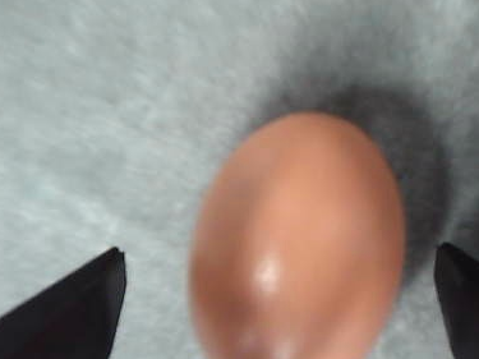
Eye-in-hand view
Does the egg near column 299, row 248 lie closer than 3.3 cm to the tips of the claw? Reply YES or NO.
Answer:
YES
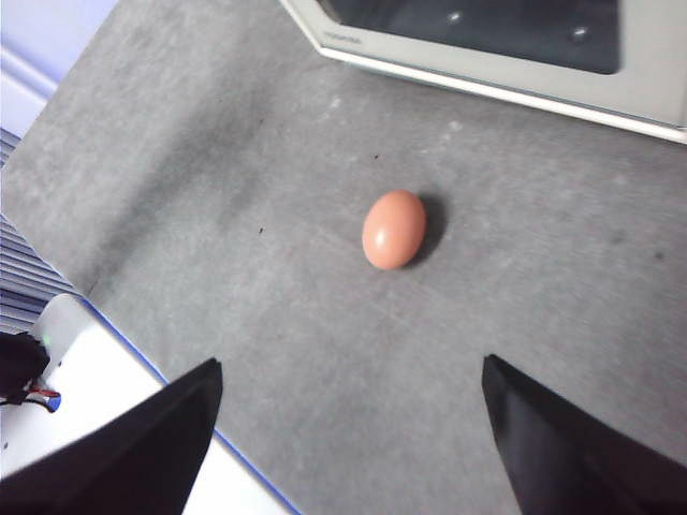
Does the egg near column 394, row 225 lie closer than 10 cm to the tips of the claw? Reply YES or NO.
Answer:
NO
